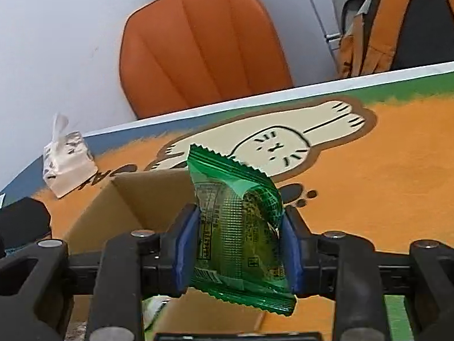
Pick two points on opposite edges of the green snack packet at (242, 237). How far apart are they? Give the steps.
True size ≈ 4.8 cm
Opposite edges: (239, 161), (245, 305)
Size in the image = √((245 - 239)² + (305 - 161)²) = 144 px
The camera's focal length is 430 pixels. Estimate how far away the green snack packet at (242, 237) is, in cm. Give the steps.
Distance from the camera = focal length · true size / size in the image = 430 · 4.8 / 144 = 14.3 cm
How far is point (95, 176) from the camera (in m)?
0.69
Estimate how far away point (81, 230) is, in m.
0.35
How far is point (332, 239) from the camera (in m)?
0.10
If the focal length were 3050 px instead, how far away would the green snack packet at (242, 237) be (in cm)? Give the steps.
Distance from the camera = focal length · true size / size in the image = 3050 · 4.8 / 144 = 101.7 cm
